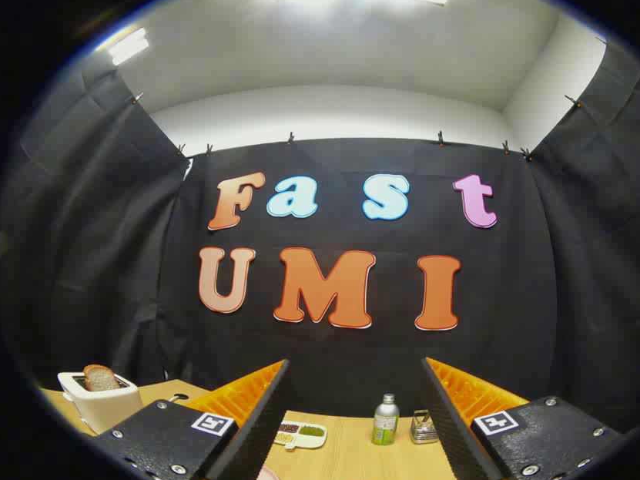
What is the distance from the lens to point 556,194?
31.73 inches

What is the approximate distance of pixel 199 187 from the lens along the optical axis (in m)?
1.34

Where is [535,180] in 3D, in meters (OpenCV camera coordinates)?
(1.131, -0.407, 0.960)

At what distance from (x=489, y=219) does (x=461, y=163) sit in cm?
38.6

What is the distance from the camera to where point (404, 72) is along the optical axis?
1813mm

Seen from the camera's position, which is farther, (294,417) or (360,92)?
(360,92)

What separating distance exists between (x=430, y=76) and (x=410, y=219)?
202.0cm

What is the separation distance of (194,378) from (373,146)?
160.7 cm

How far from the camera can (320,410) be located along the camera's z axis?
2.386ft

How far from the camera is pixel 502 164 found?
1045 mm

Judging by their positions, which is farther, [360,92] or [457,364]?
[360,92]

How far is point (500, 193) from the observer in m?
0.96

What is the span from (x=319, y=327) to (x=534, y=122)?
96.72 inches

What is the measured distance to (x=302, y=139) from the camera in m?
1.35

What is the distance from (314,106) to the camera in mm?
1910

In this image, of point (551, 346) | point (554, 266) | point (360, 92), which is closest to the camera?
point (551, 346)

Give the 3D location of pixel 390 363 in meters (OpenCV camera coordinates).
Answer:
(0.234, 0.492, 0.756)

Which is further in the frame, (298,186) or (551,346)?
(298,186)

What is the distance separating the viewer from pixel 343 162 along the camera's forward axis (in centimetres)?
118.5

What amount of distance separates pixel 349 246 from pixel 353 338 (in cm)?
39.9

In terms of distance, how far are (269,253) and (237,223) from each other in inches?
10.56

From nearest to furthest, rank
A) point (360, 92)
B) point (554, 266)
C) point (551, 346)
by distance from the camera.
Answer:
point (551, 346)
point (554, 266)
point (360, 92)

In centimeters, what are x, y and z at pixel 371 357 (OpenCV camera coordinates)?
(16.8, 47.1, 78.0)
